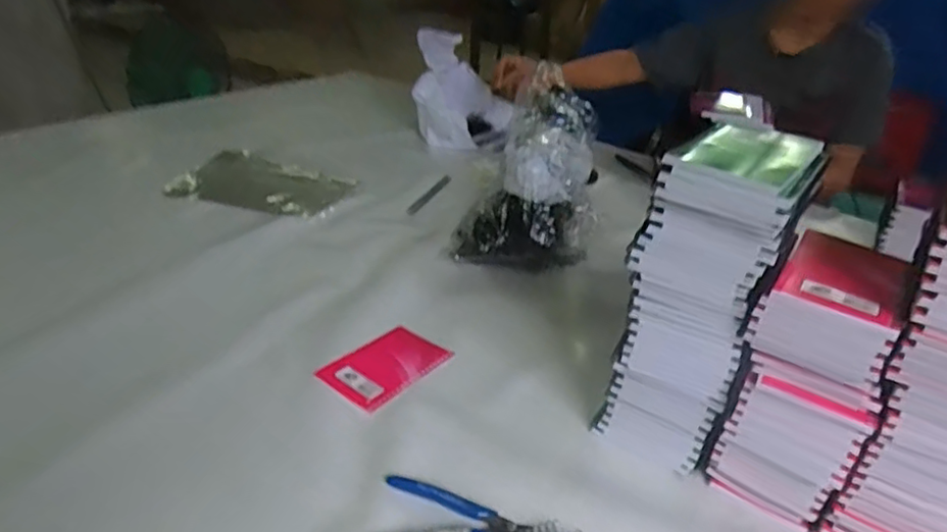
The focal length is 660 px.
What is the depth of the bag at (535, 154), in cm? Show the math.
Endpoints: (553, 63), (518, 270)
True span ≈ 30.7 cm
Span in pixels = √((553 − 518)² + (270 − 63)²) = 210 px
Distance = focal length × true span ÷ span in pixels = 660 × 30.7 ÷ 210 = 96.5 cm
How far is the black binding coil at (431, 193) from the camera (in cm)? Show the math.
Endpoints: (407, 214), (450, 176)
True span ≈ 9.3 cm
Span in pixels = √((450 − 407)² + (214 − 176)²) = 57 px
Distance = focal length × true span ÷ span in pixels = 660 × 9.3 ÷ 57 = 107.7 cm
